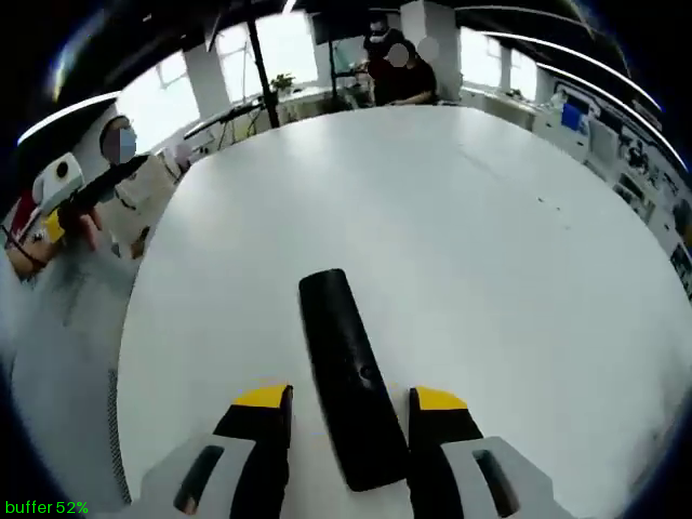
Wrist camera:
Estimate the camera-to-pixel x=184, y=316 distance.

Depth: 0.184 meters.

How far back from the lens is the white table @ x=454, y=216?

Depth: 0.219 meters.

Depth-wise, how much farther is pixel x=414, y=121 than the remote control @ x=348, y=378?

It's 0.357 meters deeper.

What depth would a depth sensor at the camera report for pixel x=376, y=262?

It's roughly 0.194 meters from the lens.

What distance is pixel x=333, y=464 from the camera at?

Maybe 0.101 meters.

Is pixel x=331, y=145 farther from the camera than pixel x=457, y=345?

Yep.

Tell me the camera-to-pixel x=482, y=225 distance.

The camera is 0.207 meters from pixel x=482, y=225.

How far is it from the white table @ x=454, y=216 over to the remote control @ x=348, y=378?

Best guess: 0.194 meters.

